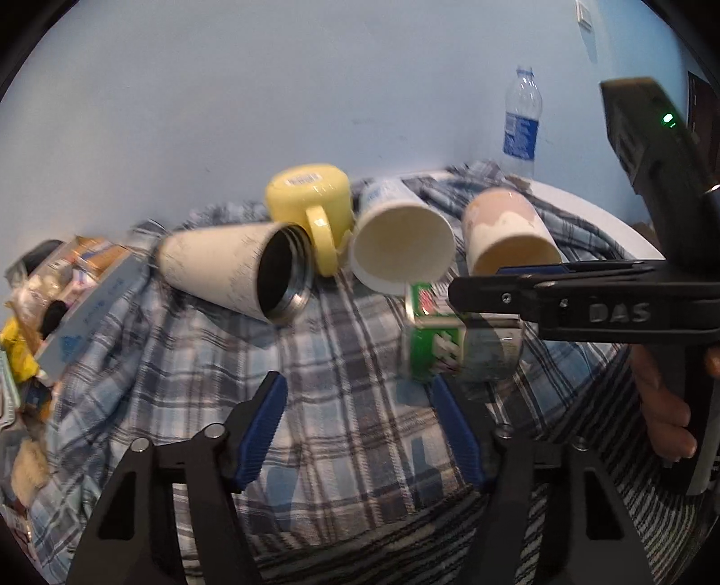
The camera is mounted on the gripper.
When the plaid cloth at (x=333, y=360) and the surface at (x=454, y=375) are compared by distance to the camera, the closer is the surface at (x=454, y=375).
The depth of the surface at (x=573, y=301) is 7 centimeters.
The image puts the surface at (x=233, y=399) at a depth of 18 centimeters.
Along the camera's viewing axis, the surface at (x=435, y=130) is 44 centimeters out.
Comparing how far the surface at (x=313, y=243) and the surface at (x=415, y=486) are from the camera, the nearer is the surface at (x=415, y=486).
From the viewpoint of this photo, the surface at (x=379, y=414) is 18 centimeters away.
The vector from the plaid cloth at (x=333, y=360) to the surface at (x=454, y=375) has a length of 9 centimeters.
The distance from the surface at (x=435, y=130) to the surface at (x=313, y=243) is 39 centimeters.
